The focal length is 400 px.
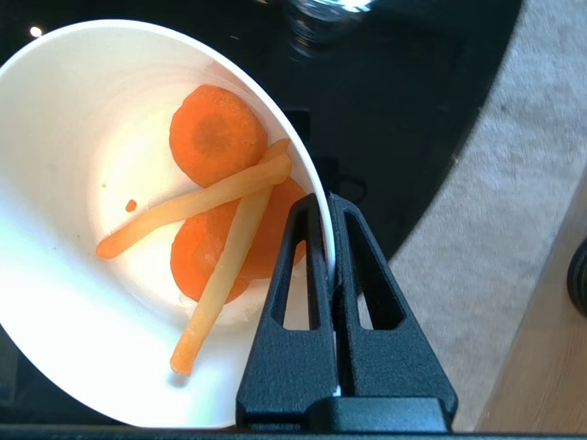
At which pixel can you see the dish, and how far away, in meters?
(52, 183), 0.154 meters

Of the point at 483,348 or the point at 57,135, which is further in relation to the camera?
the point at 483,348

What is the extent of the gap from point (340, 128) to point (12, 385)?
0.323 metres

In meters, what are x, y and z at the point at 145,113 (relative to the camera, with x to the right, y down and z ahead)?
(-0.060, -0.043, 0.159)

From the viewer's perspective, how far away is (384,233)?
10.75 inches

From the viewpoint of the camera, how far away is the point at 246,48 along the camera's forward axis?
25.1 centimetres

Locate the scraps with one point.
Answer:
(217, 140)

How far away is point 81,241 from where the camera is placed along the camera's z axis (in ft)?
0.544

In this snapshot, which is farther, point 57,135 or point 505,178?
point 505,178

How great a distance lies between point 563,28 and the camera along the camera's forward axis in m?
0.652

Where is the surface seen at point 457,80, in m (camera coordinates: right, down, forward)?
(0.105, -0.090, 0.251)

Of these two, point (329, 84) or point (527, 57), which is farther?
point (527, 57)

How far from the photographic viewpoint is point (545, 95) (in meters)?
0.677

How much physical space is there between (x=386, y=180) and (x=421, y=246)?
51.5 centimetres

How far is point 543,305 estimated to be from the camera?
0.766 meters

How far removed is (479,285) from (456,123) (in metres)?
0.592

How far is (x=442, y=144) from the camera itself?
260mm

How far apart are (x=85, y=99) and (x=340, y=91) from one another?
160 mm

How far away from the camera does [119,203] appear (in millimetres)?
172
